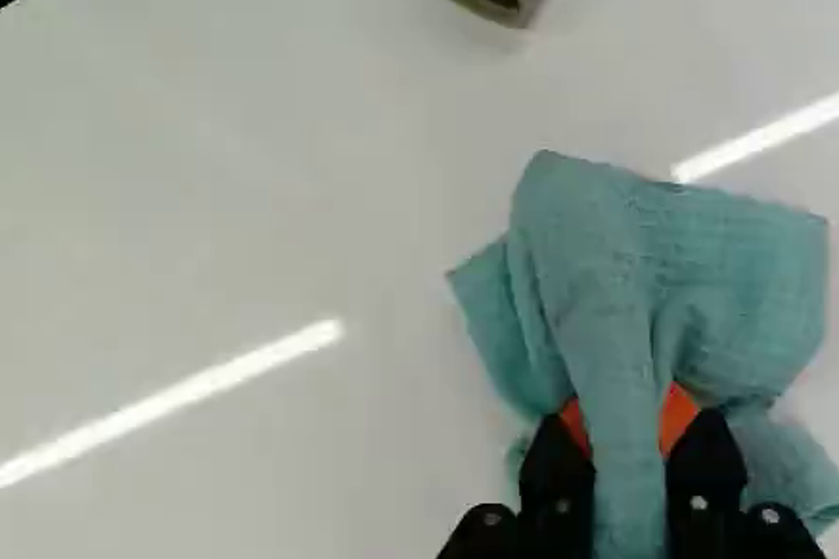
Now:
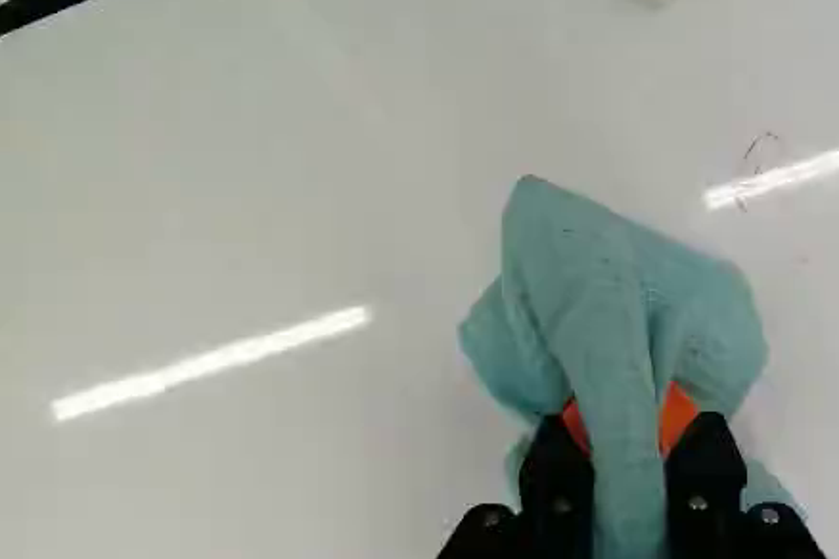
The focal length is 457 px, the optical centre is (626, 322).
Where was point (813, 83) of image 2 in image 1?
[724, 142]
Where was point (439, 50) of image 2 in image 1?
[219, 144]
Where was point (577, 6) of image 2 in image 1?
[401, 59]
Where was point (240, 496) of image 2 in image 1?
out of view
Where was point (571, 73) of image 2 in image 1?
[397, 159]
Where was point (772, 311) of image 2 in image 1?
hidden
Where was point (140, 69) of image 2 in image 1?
out of view
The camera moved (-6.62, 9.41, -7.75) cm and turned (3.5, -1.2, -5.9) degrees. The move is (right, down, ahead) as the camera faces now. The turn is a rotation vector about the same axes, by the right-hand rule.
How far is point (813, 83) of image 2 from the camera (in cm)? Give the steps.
In image 1: (724, 142)
Lens distortion: small
Corrected for the turn = (724, 142) rotated by (-3.5, 1.2, 5.9) degrees = (748, 184)
Shift in y = 184 - 83 = 101 px
Pixels from centre = 184 - 322 = -138 px
Depth = (focal length * move down - pixels from centre * move ahead) / shift = (457 * 9.41 - (-138) * (-7.75)) / 101 = (4300.37 - 1069.5) / 101 = 3230.87 / 101 = 32.0 cm
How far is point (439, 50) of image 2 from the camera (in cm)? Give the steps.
In image 1: (219, 144)
Lens distortion: small
Corrected for the turn = (219, 144) rotated by (-3.5, 1.2, 5.9) degrees = (263, 140)
Shift in x = 263 - 439 = -176 px
Pixels from centre = 263 - 626 = -363 px
Depth = (focal length * move right - pixels from centre * move ahead) / shift = (457 * (-6.62) - (-363) * (-7.75)) / (-176) = (-3025.34 - 2813.25) / (-176) = -5838.59 / (-176) = 33.2 cm
